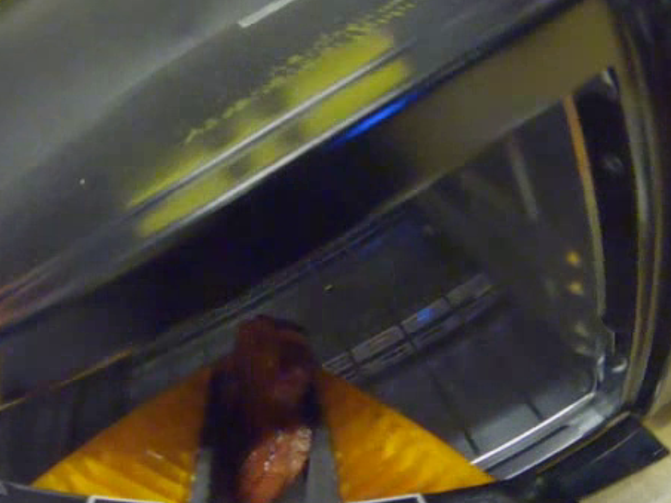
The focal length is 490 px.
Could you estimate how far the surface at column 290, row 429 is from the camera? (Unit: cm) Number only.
10.8
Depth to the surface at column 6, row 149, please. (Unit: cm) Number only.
36.1
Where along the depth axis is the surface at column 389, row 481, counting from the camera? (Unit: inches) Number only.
3.5
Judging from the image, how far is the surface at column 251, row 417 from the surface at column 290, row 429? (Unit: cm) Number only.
1.1
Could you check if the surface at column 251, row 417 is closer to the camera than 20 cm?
yes
